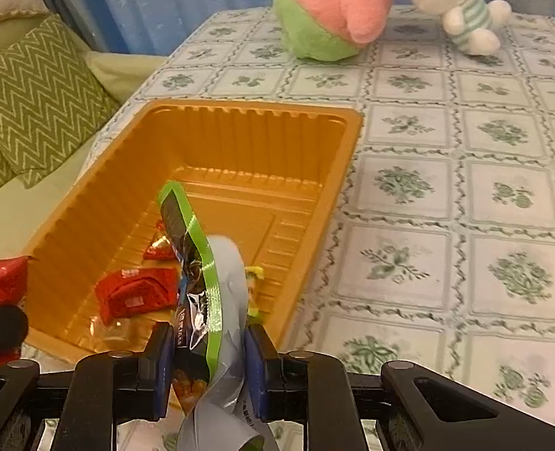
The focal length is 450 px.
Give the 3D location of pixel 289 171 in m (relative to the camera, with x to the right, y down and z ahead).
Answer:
(0.012, -0.049, 0.418)

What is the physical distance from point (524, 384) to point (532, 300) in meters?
0.067

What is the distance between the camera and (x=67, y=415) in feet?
0.216

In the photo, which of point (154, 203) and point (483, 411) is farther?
point (154, 203)

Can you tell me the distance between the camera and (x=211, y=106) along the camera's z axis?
41.1cm

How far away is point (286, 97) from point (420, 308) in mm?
309

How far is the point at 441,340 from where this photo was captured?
0.288 m

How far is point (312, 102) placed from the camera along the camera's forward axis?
19.85 inches

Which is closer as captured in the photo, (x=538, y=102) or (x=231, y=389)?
(x=231, y=389)

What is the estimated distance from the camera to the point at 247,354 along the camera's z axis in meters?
0.124

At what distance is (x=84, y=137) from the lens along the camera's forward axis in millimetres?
1166

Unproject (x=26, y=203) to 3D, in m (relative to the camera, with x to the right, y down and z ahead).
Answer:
(-0.628, -0.057, 1.025)

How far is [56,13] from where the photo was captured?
1207 mm

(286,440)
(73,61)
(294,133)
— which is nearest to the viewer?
(286,440)

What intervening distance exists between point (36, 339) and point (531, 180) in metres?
0.420

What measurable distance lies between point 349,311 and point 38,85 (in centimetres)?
110.6

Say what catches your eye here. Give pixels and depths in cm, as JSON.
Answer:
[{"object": "green-edged snack bag", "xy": [203, 284], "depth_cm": 13.7}]

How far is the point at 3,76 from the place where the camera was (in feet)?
3.282
